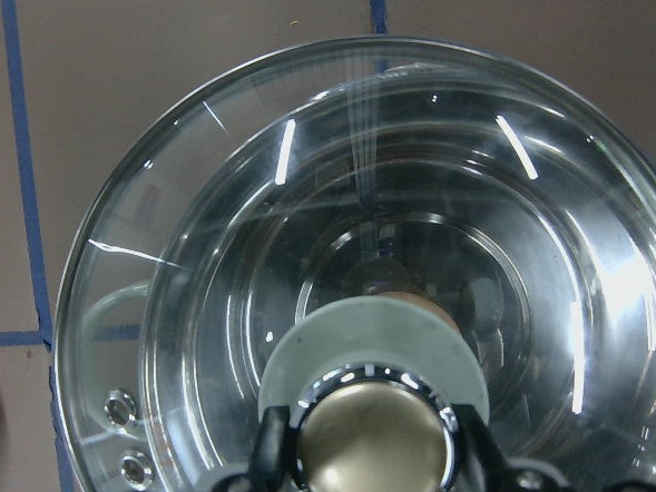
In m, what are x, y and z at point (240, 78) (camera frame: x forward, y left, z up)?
(0.197, 0.034, 0.064)

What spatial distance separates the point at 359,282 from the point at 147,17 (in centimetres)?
22.1

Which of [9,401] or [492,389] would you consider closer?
[492,389]

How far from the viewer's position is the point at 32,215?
0.350 meters

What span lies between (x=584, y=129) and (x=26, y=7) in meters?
0.350

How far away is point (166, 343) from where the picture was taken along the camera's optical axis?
0.225 meters

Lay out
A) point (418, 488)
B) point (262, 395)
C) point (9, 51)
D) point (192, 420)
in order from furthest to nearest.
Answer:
point (9, 51) → point (192, 420) → point (262, 395) → point (418, 488)

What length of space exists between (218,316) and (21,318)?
192 mm

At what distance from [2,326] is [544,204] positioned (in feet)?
1.163

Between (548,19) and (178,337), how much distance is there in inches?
11.19

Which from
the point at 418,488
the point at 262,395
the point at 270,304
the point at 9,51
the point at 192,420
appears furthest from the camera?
the point at 9,51

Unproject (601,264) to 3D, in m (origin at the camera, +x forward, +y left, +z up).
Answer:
(0.223, -0.120, -0.008)

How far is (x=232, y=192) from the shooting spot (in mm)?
224

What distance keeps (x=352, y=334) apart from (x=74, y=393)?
12.5cm

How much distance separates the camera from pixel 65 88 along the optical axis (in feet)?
1.121

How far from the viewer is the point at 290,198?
244 mm

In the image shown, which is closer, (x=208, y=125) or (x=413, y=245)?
(x=208, y=125)

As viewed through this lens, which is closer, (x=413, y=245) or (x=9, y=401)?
(x=413, y=245)

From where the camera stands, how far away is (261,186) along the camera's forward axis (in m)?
0.230

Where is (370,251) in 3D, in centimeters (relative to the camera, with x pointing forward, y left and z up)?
(28.4, -2.3, -0.3)

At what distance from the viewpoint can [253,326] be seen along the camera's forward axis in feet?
0.877

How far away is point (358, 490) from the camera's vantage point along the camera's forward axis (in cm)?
13.8

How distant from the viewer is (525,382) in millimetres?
270
